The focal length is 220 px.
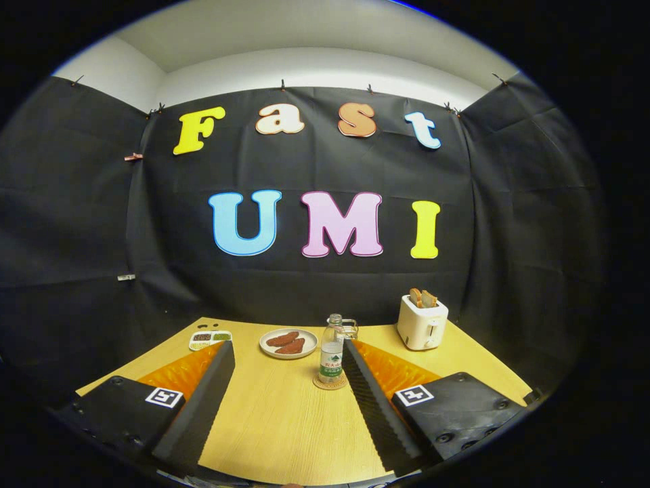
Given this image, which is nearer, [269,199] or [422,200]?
[269,199]

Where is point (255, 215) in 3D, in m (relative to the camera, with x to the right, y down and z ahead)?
(-0.284, -0.139, 0.880)

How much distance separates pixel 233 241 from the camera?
86.8 cm

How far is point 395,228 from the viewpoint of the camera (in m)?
0.961

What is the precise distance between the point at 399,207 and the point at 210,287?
36.98 inches

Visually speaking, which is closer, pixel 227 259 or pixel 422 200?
pixel 227 259

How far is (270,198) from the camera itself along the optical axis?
88.6cm

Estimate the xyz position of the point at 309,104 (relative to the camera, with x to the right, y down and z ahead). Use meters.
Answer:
(-0.043, -0.814, 0.919)

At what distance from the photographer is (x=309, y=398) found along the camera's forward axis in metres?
0.397

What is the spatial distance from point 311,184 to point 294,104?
1.729 feet

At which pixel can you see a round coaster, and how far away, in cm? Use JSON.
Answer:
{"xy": [330, 386], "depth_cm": 44.6}

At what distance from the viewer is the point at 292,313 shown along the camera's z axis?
901 millimetres

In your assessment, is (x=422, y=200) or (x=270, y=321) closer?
(x=270, y=321)

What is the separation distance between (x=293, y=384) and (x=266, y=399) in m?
0.093

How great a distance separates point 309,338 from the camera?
0.730 m

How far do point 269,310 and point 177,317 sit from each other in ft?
1.594

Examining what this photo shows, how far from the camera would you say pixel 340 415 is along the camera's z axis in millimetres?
335

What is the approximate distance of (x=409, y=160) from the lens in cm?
97.9
